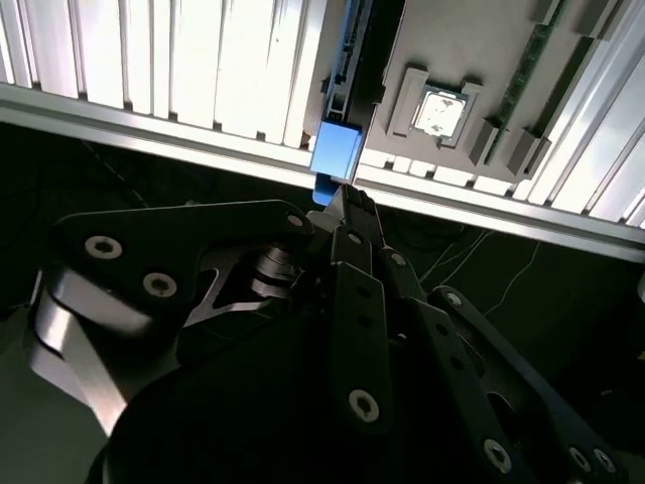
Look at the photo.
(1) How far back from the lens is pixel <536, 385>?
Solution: 9.7 centimeters
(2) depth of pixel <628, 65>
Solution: 31.4 centimeters
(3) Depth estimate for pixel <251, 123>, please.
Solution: 35.3 centimeters
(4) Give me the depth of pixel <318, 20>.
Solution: 30.7 centimeters
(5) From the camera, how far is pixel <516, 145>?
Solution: 34.1 centimeters
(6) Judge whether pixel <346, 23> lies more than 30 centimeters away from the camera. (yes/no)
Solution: No
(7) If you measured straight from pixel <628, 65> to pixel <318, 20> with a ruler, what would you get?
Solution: 24.8 centimeters
